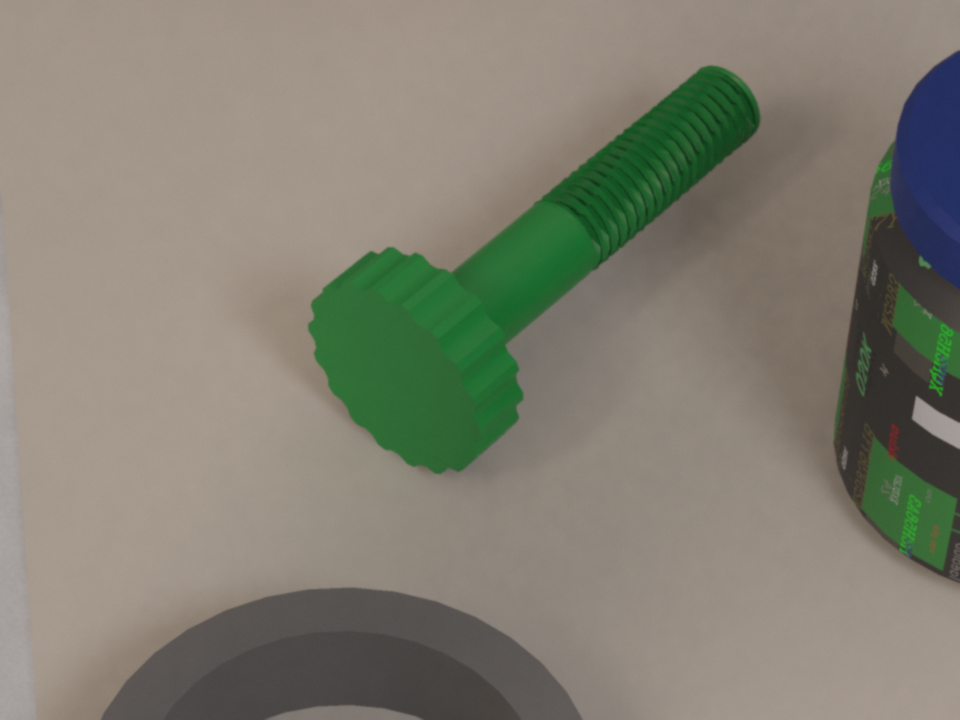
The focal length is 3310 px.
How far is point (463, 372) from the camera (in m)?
0.673
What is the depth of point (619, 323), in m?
0.737
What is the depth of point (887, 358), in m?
0.658
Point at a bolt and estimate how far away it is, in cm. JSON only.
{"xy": [456, 326], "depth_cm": 67.4}
